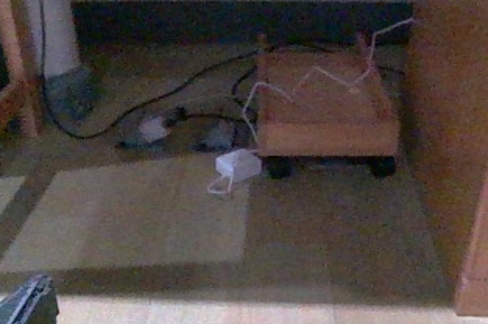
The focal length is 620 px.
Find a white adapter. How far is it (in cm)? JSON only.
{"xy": [237, 165], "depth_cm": 111.1}
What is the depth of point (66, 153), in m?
1.214
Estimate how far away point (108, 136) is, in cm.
127.2
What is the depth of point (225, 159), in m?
1.114
